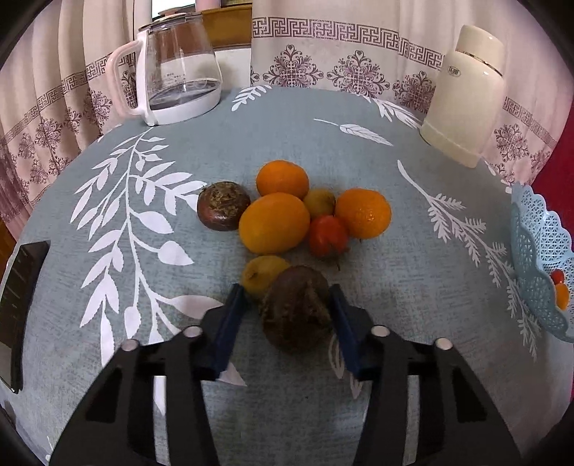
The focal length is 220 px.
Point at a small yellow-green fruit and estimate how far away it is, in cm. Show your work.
Location: (264, 274)
Edge pixels: (245, 290), (276, 256)
Span in pixels = √((276 - 245)² + (290 - 256)²) = 46 px
Real span ≈ 2.5 cm
Distance from the camera = focal length · real span / span in pixels = 220 · 2.5 / 46 = 12.0 cm
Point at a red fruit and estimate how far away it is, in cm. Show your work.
Location: (327, 237)
Edge pixels: (328, 215), (328, 257)
Span in pixels = 257 - 215 = 42 px
Real span ≈ 2.6 cm
Distance from the camera = focal length · real span / span in pixels = 220 · 2.6 / 42 = 13.6 cm
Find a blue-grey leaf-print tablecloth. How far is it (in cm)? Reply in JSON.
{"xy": [413, 287], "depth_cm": 13.1}
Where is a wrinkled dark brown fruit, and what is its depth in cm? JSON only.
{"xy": [296, 308], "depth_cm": 9.1}
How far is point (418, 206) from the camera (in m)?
0.181
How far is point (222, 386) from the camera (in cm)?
9.2
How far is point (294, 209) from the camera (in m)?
0.132
